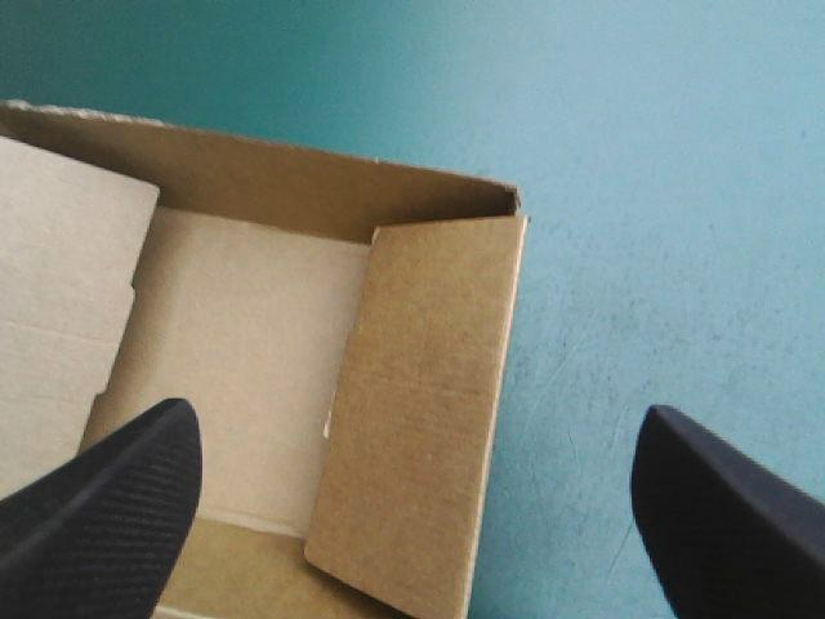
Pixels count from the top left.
**Question:** Are my fingertips within 12 centimeters of the box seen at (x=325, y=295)? Yes or no?
**Answer:** no

